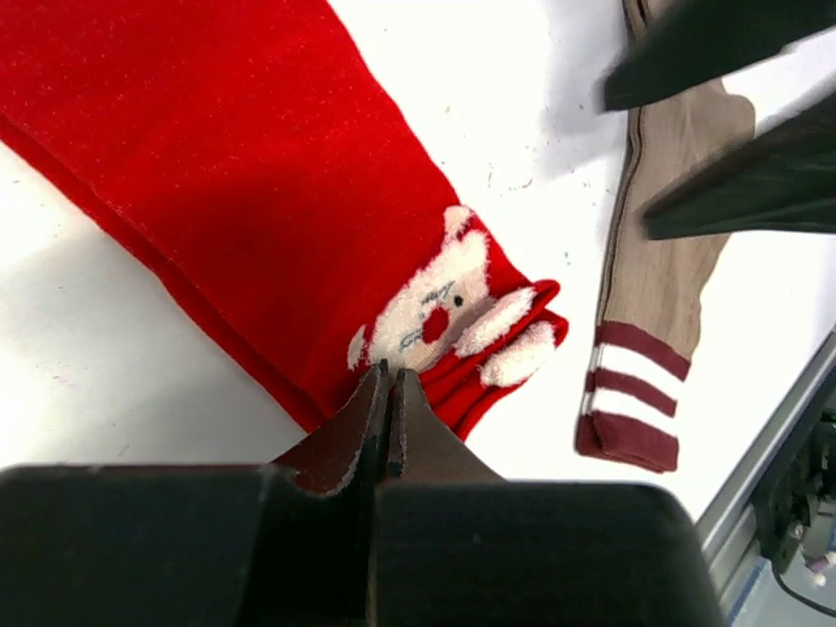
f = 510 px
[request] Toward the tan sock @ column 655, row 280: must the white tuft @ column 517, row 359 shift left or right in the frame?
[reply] right
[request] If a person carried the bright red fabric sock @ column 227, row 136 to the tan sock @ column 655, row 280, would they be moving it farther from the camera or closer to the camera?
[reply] farther
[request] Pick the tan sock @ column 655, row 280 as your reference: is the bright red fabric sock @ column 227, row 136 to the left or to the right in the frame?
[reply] left
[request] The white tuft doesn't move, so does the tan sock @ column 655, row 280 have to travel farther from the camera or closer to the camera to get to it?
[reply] closer
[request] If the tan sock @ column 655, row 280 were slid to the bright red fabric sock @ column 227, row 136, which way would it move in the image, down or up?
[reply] up
